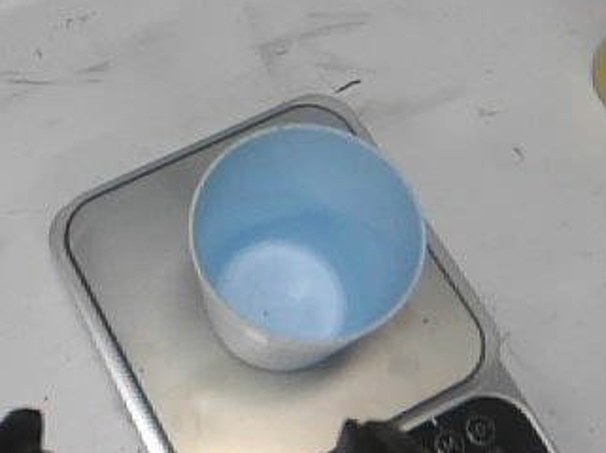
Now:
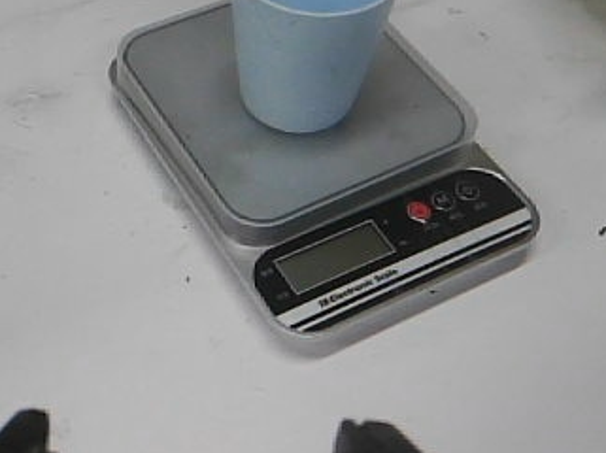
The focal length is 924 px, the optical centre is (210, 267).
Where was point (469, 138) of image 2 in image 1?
[489, 361]
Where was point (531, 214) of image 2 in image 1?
out of view
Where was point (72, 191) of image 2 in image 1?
[4, 397]
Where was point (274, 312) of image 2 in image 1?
out of view
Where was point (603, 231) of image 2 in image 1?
out of view
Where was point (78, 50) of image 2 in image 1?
[14, 171]
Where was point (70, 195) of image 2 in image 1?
[2, 404]
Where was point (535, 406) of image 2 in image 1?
out of view
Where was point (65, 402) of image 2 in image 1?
out of view
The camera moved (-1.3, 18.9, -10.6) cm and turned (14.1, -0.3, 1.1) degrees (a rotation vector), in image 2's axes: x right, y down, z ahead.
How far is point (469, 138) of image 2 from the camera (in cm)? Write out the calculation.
In image 1: (489, 361)
Lens distortion: small
Corrected for the turn = (489, 361) rotated by (-14.1, 0.3, -1.1) degrees = (515, 596)
Shift in y = 596 - 138 = 458 px
Pixels from centre = 596 - 267 = 329 px
Depth = (focal length * move down - pixels from centre * move ahead) / shift = (924 * 18.9 - 329 * (-10.6)) / 458 = (17463.6 - (-3487.4)) / 458 = 20951 / 458 = 45.7 cm
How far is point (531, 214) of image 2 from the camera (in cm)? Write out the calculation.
In image 1: out of view, so can't triangulate
Depth by eye: about 44.2 cm
